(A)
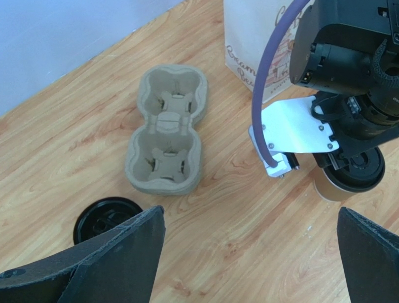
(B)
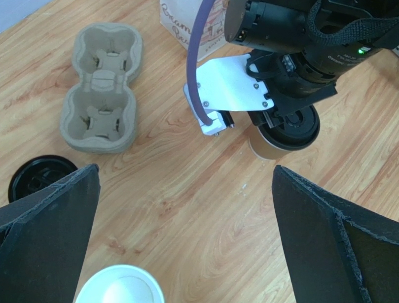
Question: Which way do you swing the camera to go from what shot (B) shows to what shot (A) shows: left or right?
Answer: Left.

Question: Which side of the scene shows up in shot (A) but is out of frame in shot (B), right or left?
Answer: Left.

